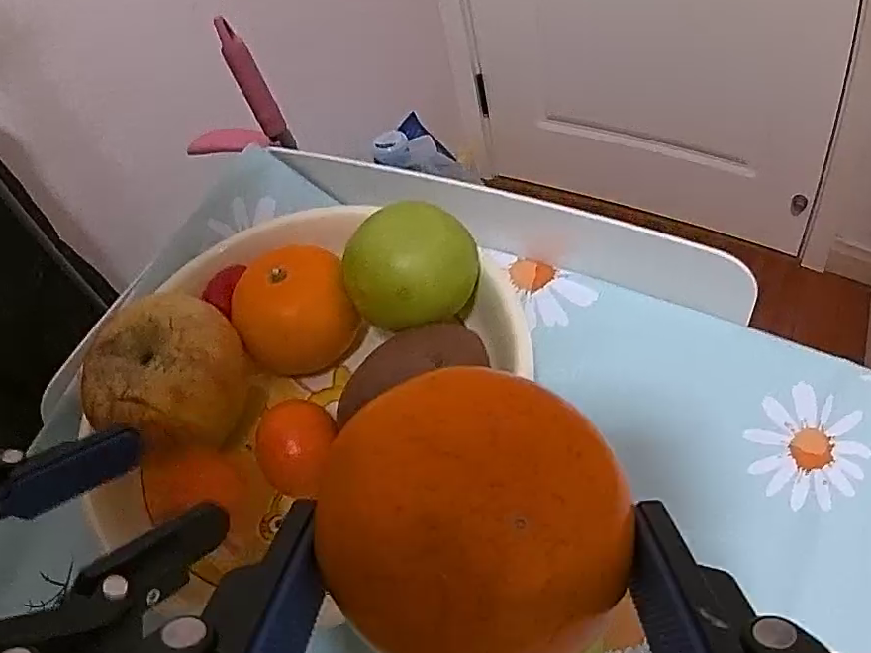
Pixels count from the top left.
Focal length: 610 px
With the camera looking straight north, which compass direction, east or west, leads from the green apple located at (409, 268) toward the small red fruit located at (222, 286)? west
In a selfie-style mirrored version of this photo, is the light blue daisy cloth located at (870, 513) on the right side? no
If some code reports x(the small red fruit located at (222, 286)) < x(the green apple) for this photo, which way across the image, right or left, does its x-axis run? right
